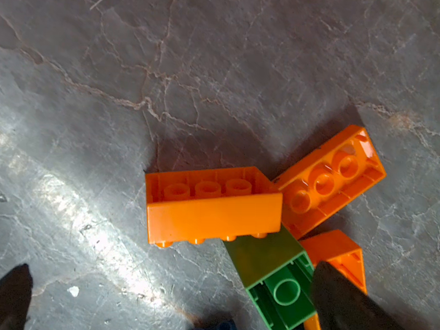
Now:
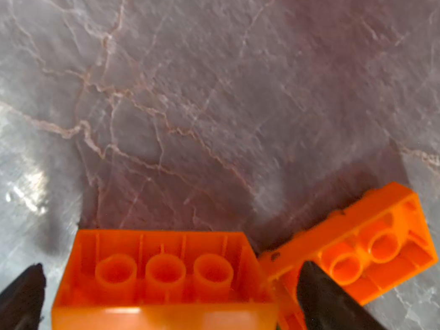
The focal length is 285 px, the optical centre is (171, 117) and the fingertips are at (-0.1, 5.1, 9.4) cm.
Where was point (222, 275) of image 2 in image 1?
[245, 187]
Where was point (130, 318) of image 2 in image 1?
[191, 207]
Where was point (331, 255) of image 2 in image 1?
[314, 176]
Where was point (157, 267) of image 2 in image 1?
[202, 186]
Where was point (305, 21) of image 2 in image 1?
[284, 23]
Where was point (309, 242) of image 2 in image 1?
[298, 168]
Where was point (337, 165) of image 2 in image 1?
[314, 116]
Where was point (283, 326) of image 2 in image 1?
[287, 227]
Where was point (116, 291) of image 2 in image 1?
[180, 197]
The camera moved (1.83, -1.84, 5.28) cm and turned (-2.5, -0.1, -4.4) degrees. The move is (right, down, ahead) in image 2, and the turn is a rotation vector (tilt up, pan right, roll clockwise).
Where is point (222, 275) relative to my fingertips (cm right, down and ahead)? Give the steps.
Match in image 1: (245, 187)
Lens distortion: small
Corrected for the turn = (245, 187) rotated by (2.5, 0.1, 4.4) degrees = (240, 179)
Parallax in y = 179 - 275 = -96 px
Pixels from centre = 179 - 117 = 62 px
Depth = (focal length * move down - pixels from centre * move ahead) / parallax = (285 * (-1.84) - 62 * 5.28) / (-96) = (-524.4 - 327.36) / (-96) = -851.76 / (-96) = 8.9 cm
Right of the camera ≈ 1.6 cm
Down from the camera ≈ 4.6 cm
Offset = (right, down, depth) - fingertips = (1.6, 4.6, 8.9) - (-0.1, 5.1, 9.4) = (1.7, -0.5, -0.5) cm
Between the fingers? yes
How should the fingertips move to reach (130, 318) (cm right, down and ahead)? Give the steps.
Match in image 1: (191, 207)
Lens distortion: small
Corrected for the turn = (191, 207) rotated by (2.5, 0.1, 4.4) degrees = (185, 195)
Parallax in y = 195 - 318 = -123 px
Pixels from centre = 195 - 117 = 78 px
Depth = (focal length * move down - pixels from centre * move ahead) / parallax = (285 * (-1.84) - 78 * 5.28) / (-123) = (-524.4 - 411.84) / (-123) = -936.24 / (-123) = 7.6 cm
Right of the camera ≈ -1.1 cm
Down from the camera ≈ 5.0 cm
Offset = (right, down, depth) - fingertips = (-1.1, 5.0, 7.6) - (-0.1, 5.1, 9.4) = (-1.0, -0.1, -1.8) cm
Between the fingers? yes
